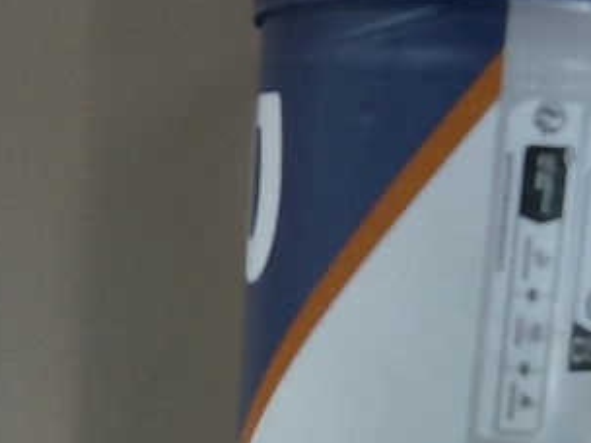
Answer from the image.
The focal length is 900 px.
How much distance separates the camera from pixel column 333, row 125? 12.9 centimeters
